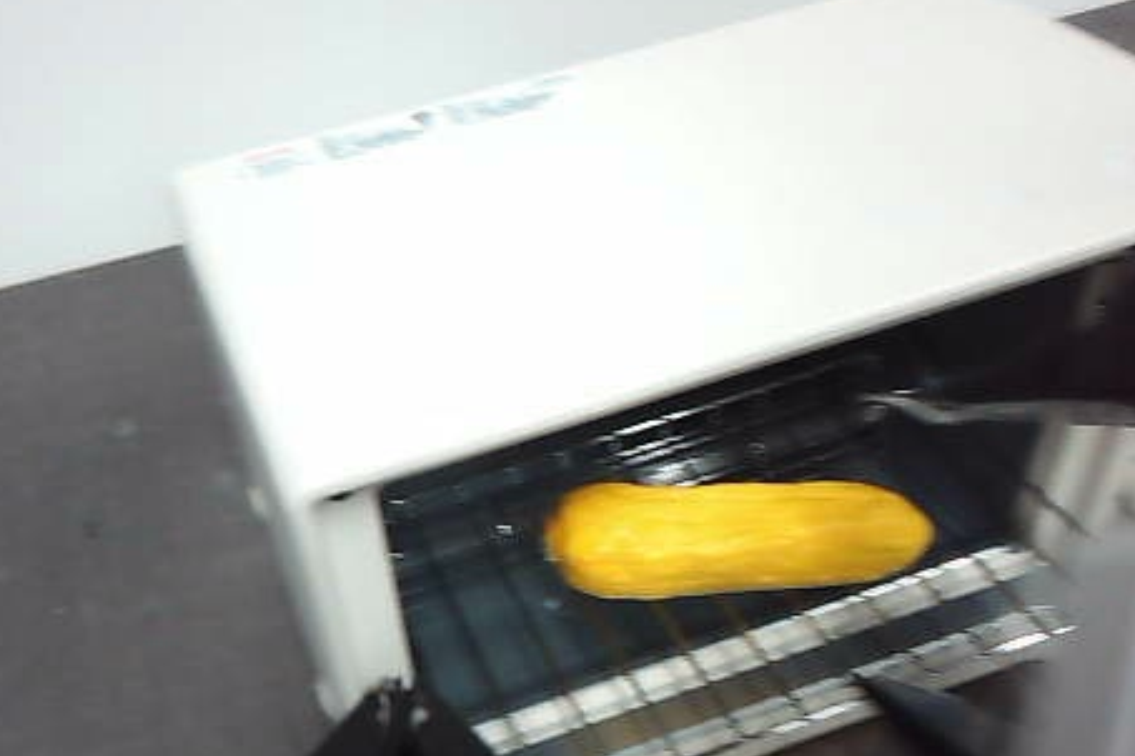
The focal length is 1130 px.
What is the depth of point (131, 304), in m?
0.760
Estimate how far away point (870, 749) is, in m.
0.455
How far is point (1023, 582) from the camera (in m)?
0.457
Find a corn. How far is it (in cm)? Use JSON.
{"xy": [740, 536], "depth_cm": 39.1}
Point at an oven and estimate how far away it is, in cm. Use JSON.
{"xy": [660, 211], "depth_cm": 38.0}
